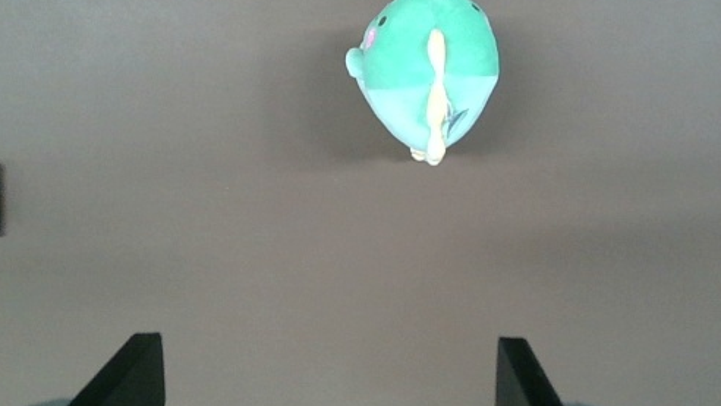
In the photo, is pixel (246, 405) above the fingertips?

No.

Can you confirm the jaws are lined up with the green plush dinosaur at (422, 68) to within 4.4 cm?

No.

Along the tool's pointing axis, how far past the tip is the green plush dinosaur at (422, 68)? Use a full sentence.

Along the tool axis, the green plush dinosaur at (422, 68) sits beyond the tool tip by 0.24 m.

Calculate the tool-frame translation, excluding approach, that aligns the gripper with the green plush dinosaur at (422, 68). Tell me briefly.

It's 0.05 m right and 0.09 m up.

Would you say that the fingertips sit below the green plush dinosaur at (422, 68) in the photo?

Yes.

